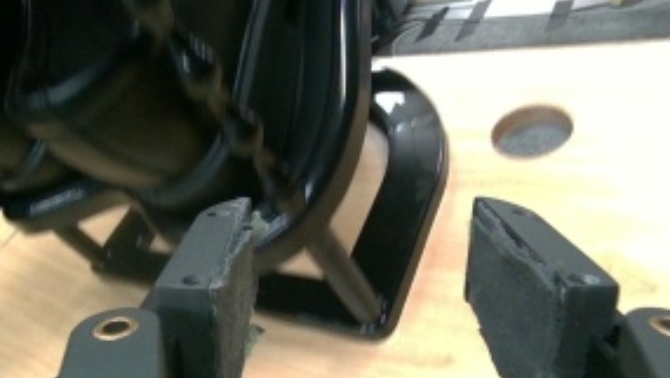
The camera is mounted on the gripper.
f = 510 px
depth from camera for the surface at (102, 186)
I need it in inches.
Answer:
Roughly 11.1 inches
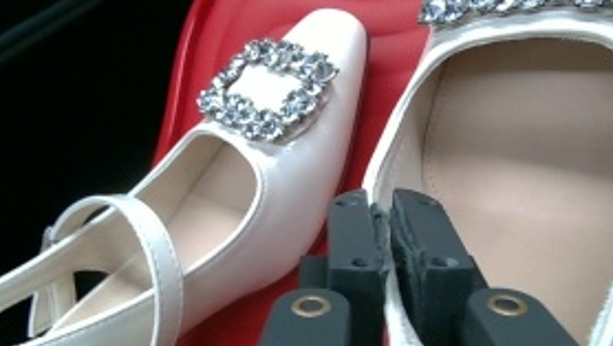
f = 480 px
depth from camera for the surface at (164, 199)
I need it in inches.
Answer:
Roughly 8.2 inches
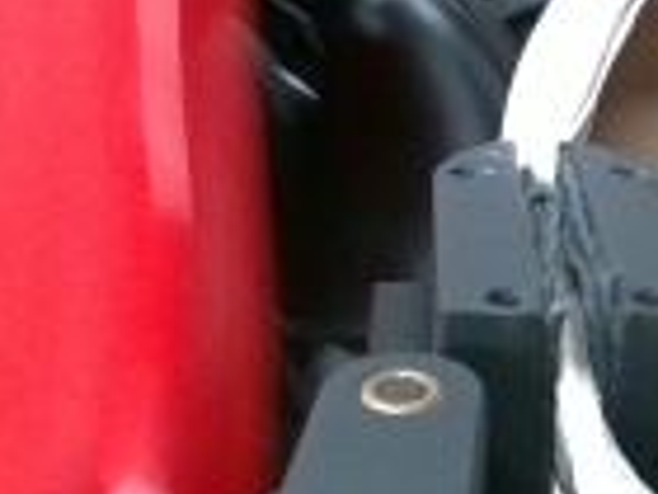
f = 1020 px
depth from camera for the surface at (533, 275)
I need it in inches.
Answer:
Roughly 3.3 inches
